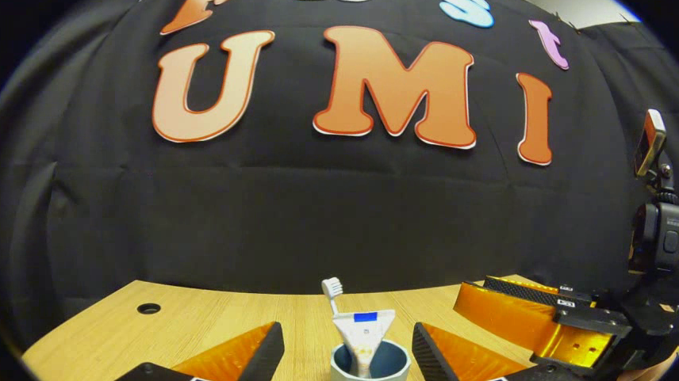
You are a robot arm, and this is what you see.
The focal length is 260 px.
[request] Estimate the true distance between the white toothpaste tube located at (x=364, y=332) and the wooden desktop located at (x=209, y=314). Use millimetres. Digits only.
[reply] 390
[request] Depth reading at the white toothbrush located at (x=332, y=289)? Use millimetres. Digits only.
[reply] 237
[request] What is the distance between the camera and the white toothpaste tube located at (x=364, y=332)? Use millimetres. Digits only.
[reply] 175
[request] Say the depth of pixel (x=497, y=144). Use millimetres. Digits only.
[reply] 571
